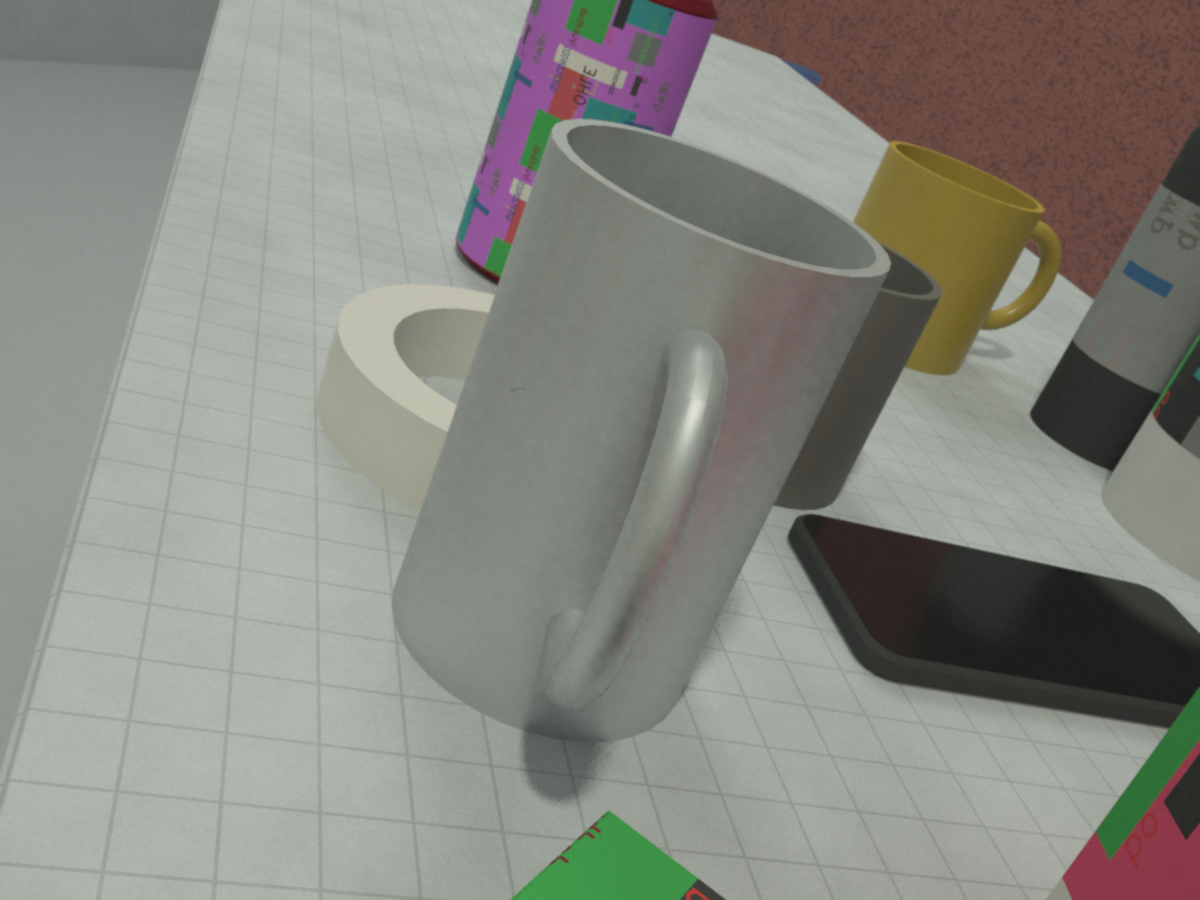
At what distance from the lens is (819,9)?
313.8cm

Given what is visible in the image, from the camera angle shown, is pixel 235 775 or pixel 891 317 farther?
pixel 891 317

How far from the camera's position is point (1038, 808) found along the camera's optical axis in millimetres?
301

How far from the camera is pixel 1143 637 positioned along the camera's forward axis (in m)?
0.388

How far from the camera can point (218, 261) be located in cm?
40.6

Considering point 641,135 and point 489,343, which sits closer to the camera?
point 489,343

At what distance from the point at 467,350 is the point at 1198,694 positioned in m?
0.252

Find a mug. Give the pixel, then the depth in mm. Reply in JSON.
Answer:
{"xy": [594, 419], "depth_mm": 228}

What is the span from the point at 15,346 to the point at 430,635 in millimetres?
1798

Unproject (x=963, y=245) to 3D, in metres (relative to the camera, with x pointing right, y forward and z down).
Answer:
(0.160, 0.547, -0.090)

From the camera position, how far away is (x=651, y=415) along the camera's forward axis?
0.740ft

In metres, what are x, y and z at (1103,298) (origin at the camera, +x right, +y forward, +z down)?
(0.220, 0.544, -0.066)

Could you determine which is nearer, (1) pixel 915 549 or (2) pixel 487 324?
(2) pixel 487 324

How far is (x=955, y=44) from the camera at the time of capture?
2.987m

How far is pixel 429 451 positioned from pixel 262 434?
0.047m

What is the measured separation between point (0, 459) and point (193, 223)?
1.333 metres

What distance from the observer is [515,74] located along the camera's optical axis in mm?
456

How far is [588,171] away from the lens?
0.723 feet
